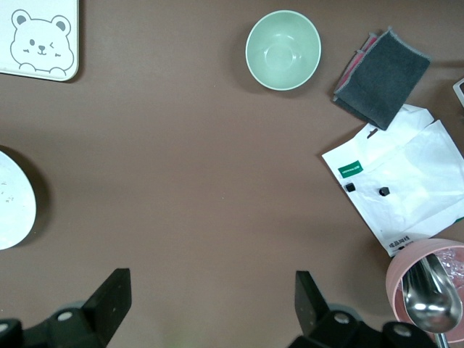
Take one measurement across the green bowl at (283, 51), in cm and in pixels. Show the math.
True span: about 12.0 cm
Edges: (246, 50), (320, 50)
Span in pixels = 320 - 246 = 74 px
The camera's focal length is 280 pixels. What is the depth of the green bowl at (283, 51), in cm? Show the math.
Depth = focal length * true span / span in pixels = 280 * 12.0 / 74 = 45.4 cm
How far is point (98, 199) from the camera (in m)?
0.57
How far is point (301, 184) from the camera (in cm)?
55.2
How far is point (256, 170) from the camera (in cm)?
54.8
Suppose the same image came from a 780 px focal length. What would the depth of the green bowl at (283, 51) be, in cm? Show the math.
Depth = focal length * true span / span in pixels = 780 * 12.0 / 74 = 126.5 cm
